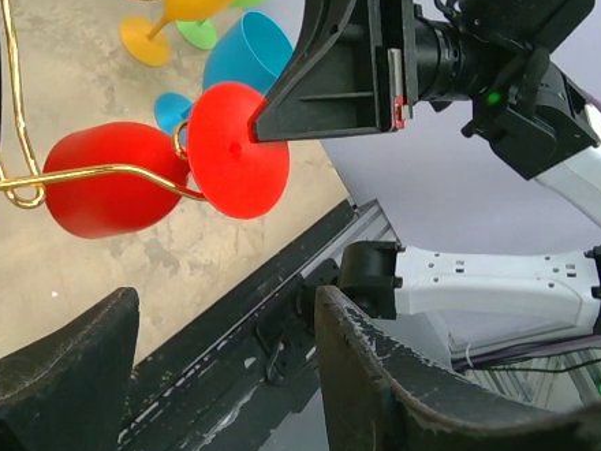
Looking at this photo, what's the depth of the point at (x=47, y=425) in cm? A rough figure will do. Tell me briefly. It's 8 centimeters away.
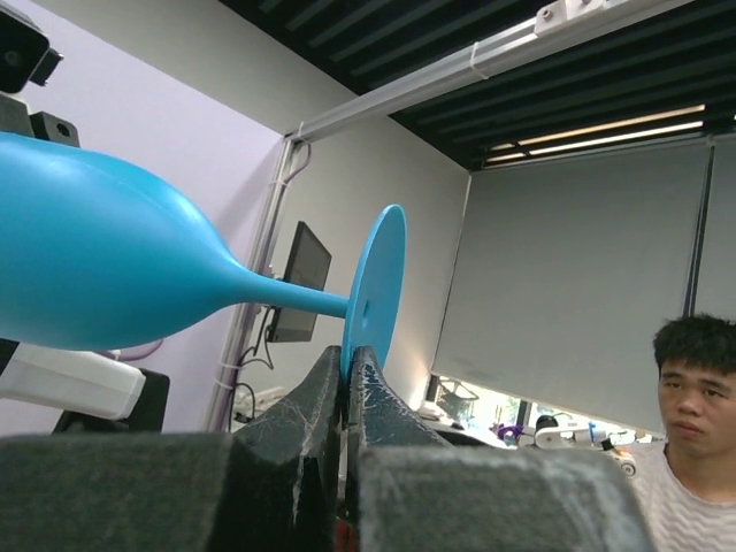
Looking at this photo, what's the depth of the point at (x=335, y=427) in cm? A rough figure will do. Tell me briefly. It's 8 centimeters away.
